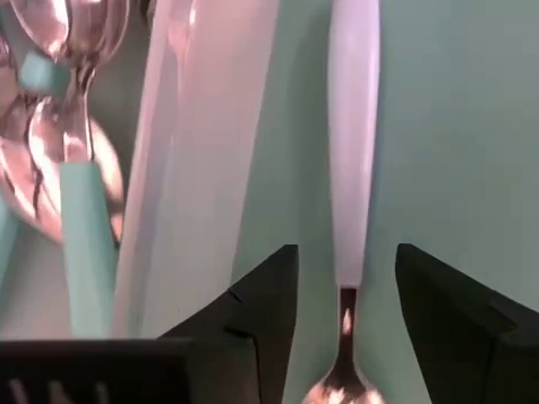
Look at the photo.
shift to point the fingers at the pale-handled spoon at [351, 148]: Left by 0.002 m and up by 0.033 m
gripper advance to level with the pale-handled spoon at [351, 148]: 0.011 m
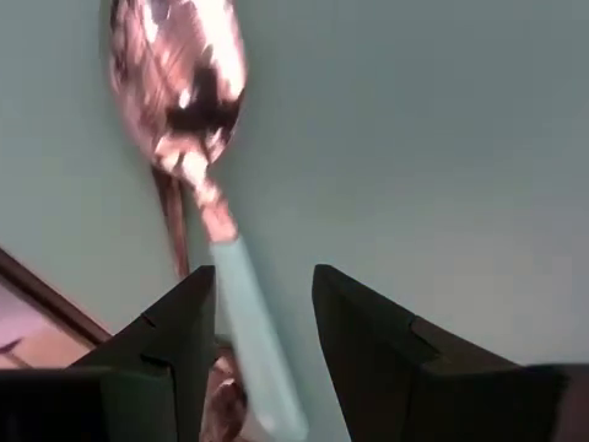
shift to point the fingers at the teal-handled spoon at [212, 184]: Left by 0.018 m and up by 0.025 m
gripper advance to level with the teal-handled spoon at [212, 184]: 0.017 m
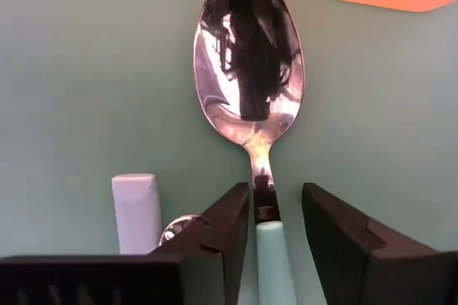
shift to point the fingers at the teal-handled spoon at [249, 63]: Left by 0.013 m and up by 0.051 m
